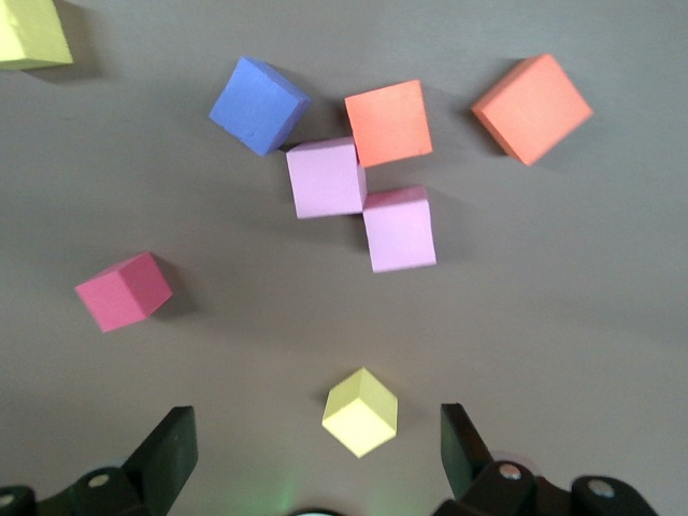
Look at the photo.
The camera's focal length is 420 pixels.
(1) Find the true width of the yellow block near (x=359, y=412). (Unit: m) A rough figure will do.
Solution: 0.09 m
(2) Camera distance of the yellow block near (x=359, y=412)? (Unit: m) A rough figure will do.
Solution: 0.46 m
